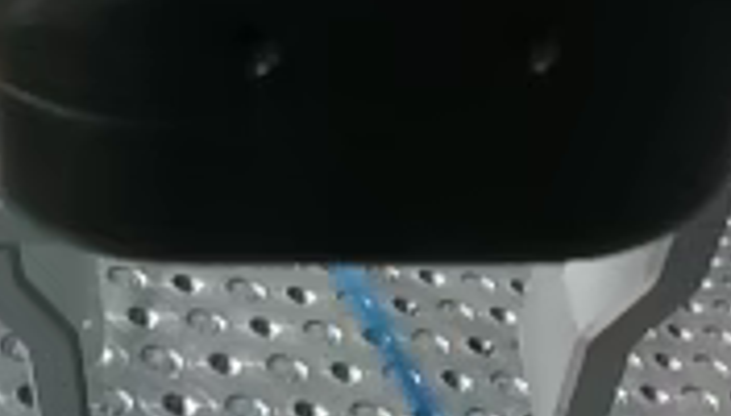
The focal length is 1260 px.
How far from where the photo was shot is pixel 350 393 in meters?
0.26

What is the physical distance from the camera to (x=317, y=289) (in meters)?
0.29

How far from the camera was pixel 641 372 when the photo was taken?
0.32 m

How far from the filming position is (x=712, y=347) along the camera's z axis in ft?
1.13

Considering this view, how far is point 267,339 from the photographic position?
0.27 meters

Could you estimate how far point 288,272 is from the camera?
29.5cm
